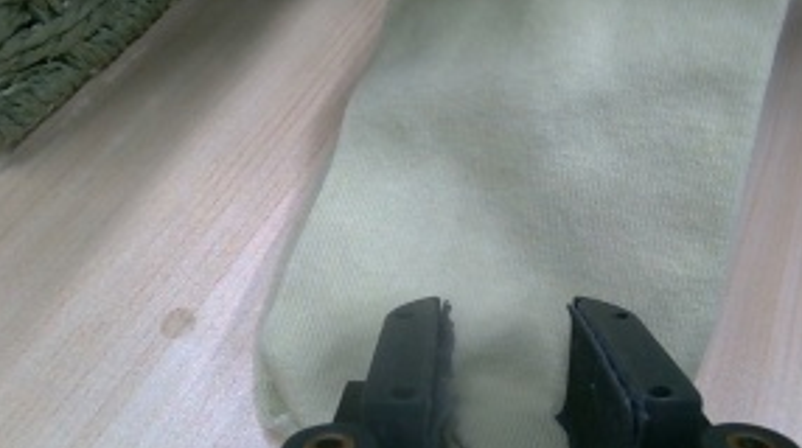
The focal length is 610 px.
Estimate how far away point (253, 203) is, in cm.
13.0
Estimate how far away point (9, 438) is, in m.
0.101
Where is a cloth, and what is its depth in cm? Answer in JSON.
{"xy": [537, 175], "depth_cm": 13.0}
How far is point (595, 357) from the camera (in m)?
0.085
